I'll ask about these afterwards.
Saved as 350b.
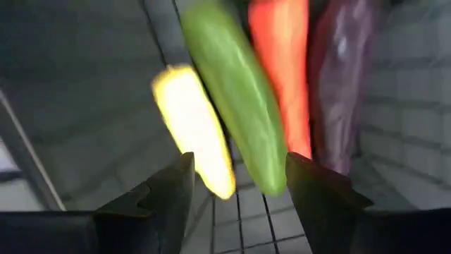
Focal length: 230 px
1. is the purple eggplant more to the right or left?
Right.
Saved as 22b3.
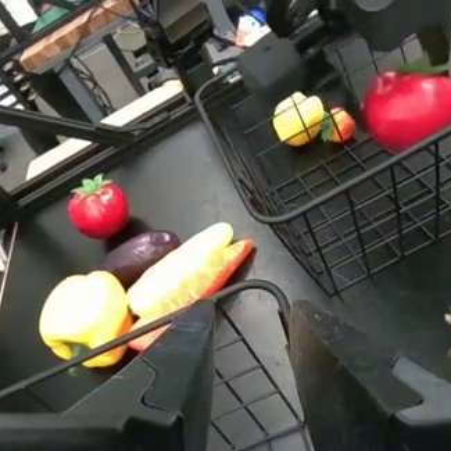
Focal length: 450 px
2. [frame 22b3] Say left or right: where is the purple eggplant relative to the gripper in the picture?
Left.
